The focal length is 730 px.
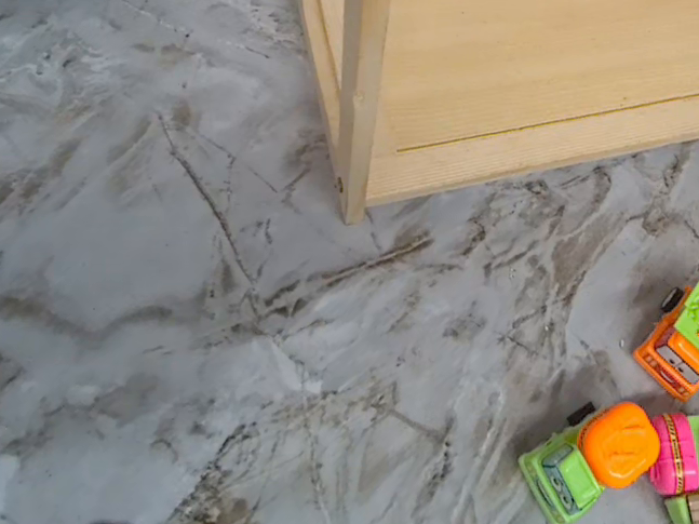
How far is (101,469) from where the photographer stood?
1.024 ft

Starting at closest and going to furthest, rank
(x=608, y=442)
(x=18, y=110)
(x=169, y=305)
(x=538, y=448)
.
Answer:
(x=608, y=442) → (x=538, y=448) → (x=169, y=305) → (x=18, y=110)

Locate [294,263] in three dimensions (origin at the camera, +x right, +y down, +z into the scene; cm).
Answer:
(-2.2, -0.1, 33.7)

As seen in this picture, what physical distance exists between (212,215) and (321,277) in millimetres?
55

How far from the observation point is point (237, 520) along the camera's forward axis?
307 mm

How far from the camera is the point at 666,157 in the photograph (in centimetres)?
35.8

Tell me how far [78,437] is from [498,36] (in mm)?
242

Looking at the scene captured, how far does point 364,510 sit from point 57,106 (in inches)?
8.47

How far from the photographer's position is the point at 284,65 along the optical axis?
14.44 inches

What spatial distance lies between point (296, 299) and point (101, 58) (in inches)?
5.73

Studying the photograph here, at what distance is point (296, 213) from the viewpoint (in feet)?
1.127

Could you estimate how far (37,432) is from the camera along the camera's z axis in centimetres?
31.6

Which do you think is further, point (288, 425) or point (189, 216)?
point (189, 216)

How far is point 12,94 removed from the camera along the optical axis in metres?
0.357

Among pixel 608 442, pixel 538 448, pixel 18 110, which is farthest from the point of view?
pixel 18 110

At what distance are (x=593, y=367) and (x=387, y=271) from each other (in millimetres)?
102

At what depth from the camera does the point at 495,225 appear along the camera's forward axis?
0.345 m

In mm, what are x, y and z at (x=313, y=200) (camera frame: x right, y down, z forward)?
(-14, -28, 346)

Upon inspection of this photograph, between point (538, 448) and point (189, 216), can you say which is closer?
point (538, 448)

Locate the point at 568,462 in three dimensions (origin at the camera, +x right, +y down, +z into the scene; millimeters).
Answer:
(86, 72, 284)

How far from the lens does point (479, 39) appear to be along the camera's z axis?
0.351 meters

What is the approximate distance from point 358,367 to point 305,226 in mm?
64
